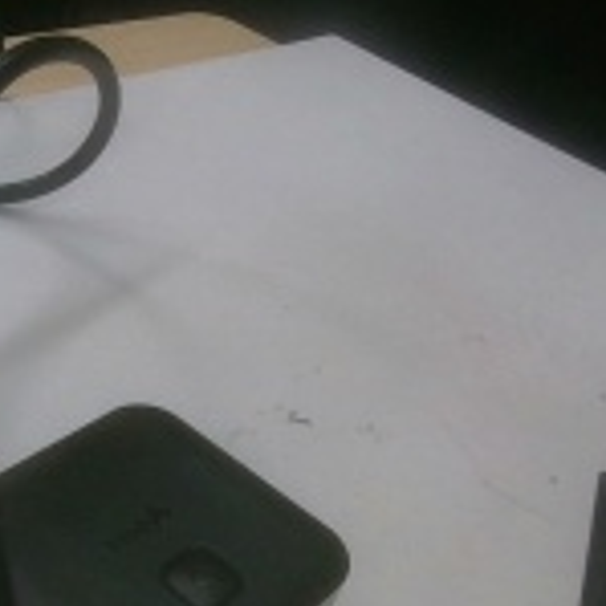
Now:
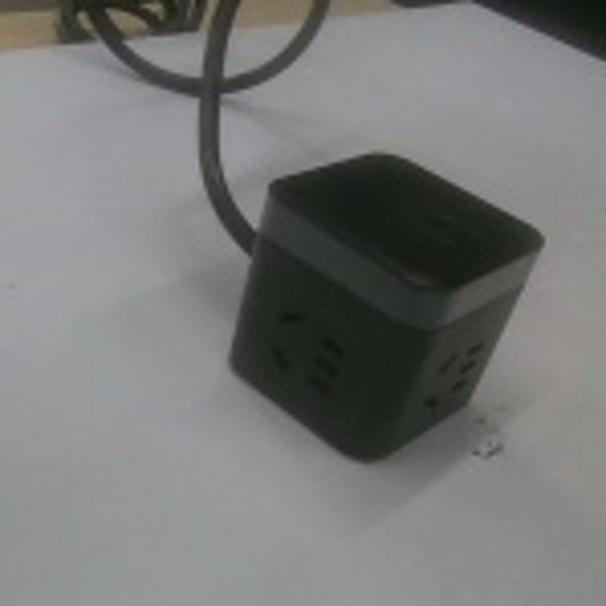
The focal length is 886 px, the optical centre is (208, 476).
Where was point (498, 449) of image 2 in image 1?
out of view
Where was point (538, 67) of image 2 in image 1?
[407, 123]
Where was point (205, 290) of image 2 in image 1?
out of view
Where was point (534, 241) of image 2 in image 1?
[337, 570]
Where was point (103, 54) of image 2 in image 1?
out of view
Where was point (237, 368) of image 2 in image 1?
out of view
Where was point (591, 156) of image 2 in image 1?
[461, 254]
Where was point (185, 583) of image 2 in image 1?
out of view
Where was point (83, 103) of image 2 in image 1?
out of view
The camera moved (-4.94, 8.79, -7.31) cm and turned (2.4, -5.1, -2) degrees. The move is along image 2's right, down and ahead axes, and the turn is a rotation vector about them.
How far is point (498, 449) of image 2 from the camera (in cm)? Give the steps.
In image 1: out of view, so can't triangulate
Depth ≈ 25.9 cm
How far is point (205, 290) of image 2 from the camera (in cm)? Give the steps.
In image 1: out of view, so can't triangulate
Depth ≈ 29.4 cm
